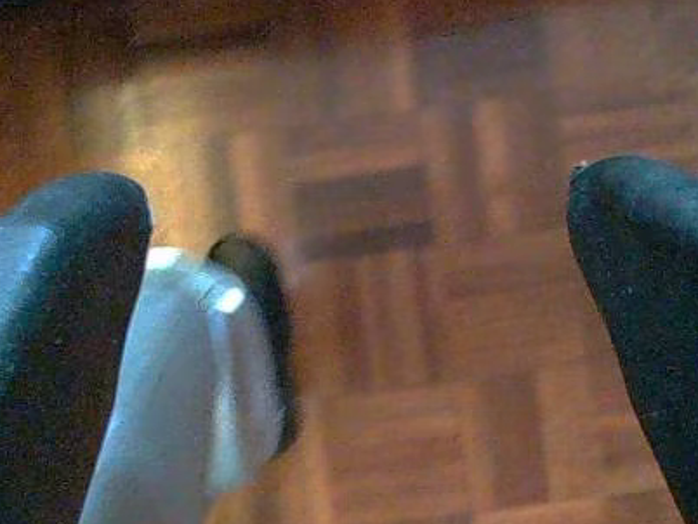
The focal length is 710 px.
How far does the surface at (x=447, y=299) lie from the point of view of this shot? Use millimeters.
Close to 674 mm.

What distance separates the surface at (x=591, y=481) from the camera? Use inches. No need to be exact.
That's 27 in.

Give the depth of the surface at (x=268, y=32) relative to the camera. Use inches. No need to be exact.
It's about 25 in away.

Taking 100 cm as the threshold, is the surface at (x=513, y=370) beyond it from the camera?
no

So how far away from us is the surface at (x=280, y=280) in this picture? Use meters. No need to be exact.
The depth is 0.66 m.

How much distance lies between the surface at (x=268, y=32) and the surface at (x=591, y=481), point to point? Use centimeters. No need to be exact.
Straight line: 54 cm.

